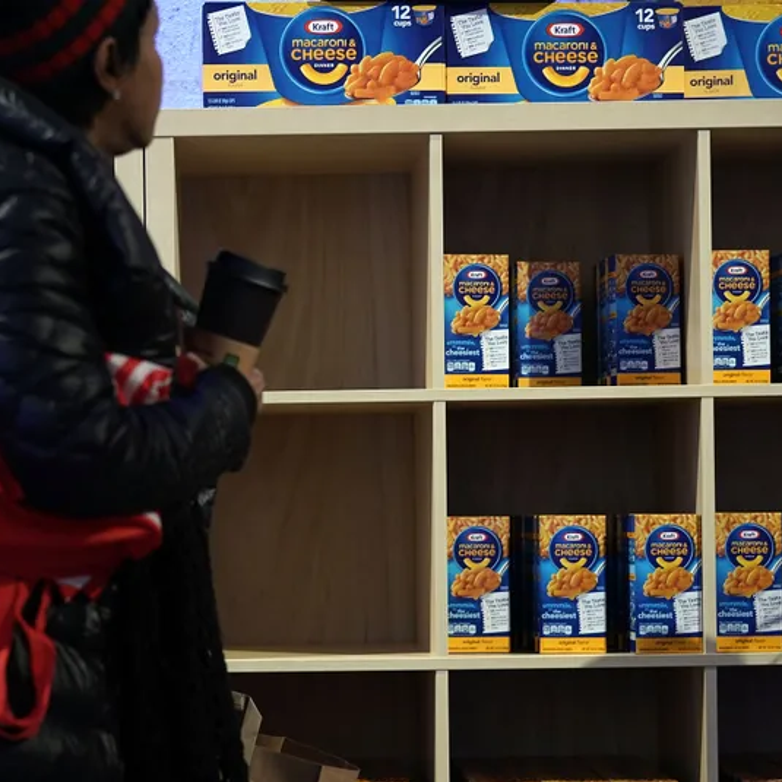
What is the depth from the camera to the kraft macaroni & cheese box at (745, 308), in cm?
270.1
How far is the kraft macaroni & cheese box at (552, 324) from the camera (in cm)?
272.3
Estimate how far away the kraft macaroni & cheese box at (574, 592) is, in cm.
267.0
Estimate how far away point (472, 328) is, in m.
2.688
